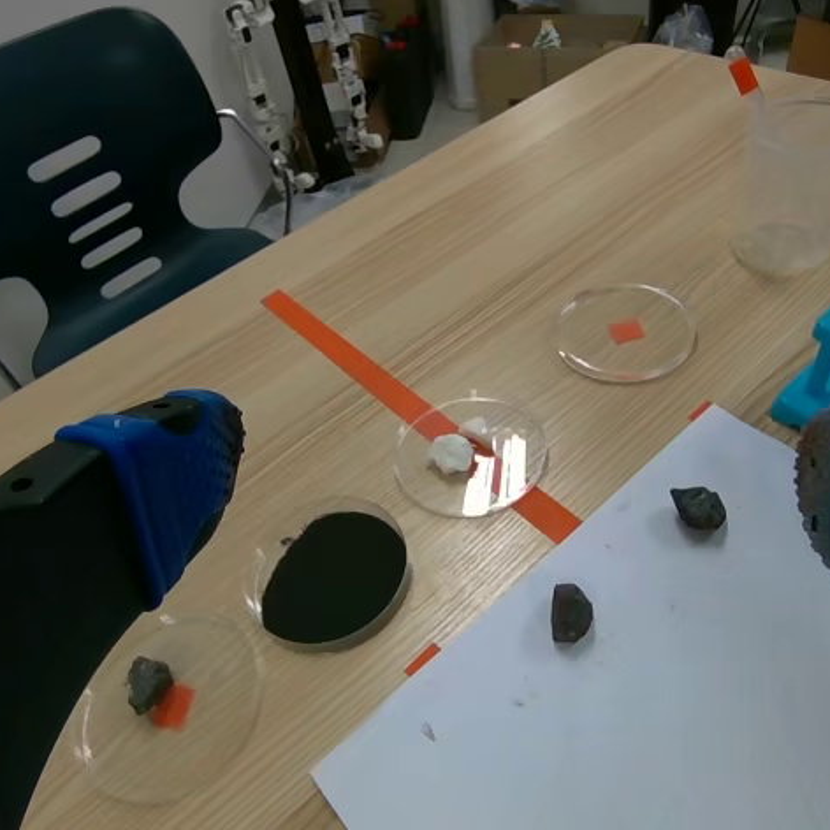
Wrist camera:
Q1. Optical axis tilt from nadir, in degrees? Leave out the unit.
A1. 43

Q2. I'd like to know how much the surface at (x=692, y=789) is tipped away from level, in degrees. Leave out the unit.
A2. 0

